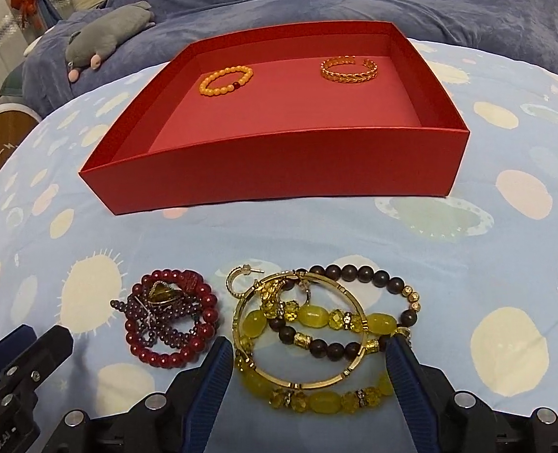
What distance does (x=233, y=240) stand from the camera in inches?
6.77

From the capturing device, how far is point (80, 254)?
0.196 m

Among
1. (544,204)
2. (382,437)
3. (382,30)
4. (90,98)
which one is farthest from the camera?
(90,98)

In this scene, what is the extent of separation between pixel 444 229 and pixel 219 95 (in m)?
0.252

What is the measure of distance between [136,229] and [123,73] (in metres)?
0.931

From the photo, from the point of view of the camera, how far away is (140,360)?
0.440 ft

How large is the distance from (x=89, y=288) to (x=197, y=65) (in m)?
0.293

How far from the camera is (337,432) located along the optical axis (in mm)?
101

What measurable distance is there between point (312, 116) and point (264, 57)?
0.154 meters

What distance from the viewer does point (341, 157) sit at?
0.490ft

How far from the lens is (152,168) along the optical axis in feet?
0.549

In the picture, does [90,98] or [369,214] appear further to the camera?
[90,98]

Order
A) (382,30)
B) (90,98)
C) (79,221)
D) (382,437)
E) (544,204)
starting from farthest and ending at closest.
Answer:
(90,98)
(382,30)
(79,221)
(544,204)
(382,437)

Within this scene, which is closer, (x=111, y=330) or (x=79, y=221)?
(x=111, y=330)

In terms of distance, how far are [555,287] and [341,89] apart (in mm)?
237

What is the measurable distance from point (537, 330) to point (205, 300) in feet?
0.559

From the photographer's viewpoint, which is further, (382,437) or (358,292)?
(358,292)

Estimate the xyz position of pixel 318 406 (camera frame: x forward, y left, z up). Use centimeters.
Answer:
(10.7, -1.5, -7.4)

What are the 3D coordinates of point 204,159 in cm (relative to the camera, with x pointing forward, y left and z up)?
(16.0, 4.1, 3.7)

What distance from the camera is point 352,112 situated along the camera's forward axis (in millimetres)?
230

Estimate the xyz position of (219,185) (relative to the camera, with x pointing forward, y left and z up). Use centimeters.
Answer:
(17.6, 3.6, 2.5)

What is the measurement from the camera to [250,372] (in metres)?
0.120

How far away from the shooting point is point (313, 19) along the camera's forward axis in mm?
678
